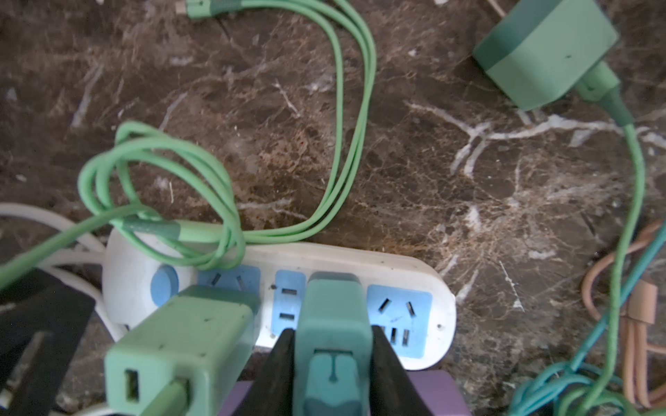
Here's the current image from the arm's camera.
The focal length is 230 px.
Question: By the rule that equal-sized things look smaller with distance, which of two equal-sized objects at these positions would seem largest, the teal plug at (333, 313) or the white power strip?
A: the white power strip B: the teal plug
Answer: B

Question: A point further along the ray from the light green plug at (187, 334) past the teal plug at (333, 313) lies on which side of the teal plug at (333, 313), right or left?
A: right B: left
Answer: A

Question: To put the white power strip on the opposite side of the light green plug at (187, 334) in the camera's view, should it be moved right or left?
A: right B: left
Answer: B

Question: If a printer prints this photo starting from its bottom edge, which of the light green plug at (187, 334) or the white power strip gets printed first?
A: the light green plug B: the white power strip
Answer: A

